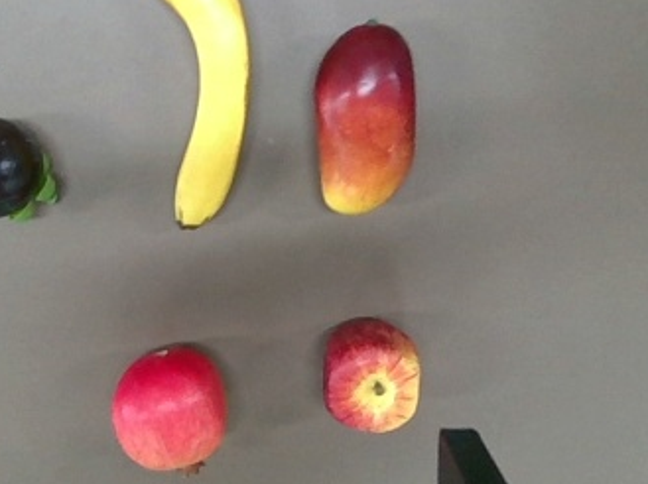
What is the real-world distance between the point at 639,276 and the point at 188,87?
13.67 inches

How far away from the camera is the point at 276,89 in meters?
0.50

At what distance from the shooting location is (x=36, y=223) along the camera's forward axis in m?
0.51

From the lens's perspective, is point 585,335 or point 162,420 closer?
point 162,420

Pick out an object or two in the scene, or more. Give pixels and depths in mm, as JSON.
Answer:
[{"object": "apple", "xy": [373, 374], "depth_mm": 503}, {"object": "banana", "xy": [215, 75], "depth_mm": 461}]

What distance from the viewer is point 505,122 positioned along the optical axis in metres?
0.52

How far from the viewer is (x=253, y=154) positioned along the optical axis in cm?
51.1

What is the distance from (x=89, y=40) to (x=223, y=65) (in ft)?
0.31

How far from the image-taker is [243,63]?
1.522ft

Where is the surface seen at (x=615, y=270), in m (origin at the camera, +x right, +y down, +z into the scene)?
(0.207, 0.019, 0.565)

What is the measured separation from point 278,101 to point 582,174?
0.711ft

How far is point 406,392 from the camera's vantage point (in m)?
0.51

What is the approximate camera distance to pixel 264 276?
53.8cm

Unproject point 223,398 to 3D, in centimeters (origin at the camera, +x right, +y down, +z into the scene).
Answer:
(-6.8, 10.4, 52.3)

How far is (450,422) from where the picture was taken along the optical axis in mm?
590

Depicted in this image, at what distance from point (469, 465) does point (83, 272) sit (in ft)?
1.41

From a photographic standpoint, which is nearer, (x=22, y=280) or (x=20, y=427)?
(x=22, y=280)

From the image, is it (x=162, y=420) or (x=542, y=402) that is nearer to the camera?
(x=162, y=420)
